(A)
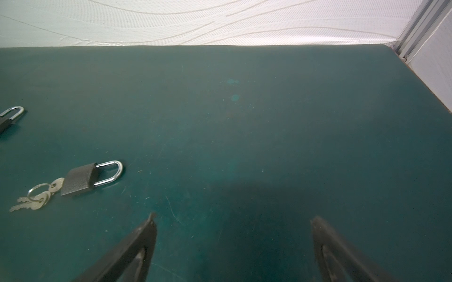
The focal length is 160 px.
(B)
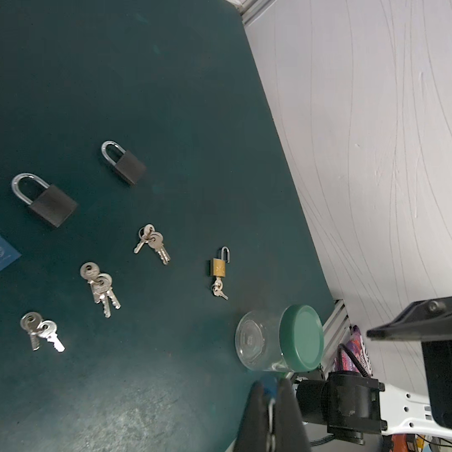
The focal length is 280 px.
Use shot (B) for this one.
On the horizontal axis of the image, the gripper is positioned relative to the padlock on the right.
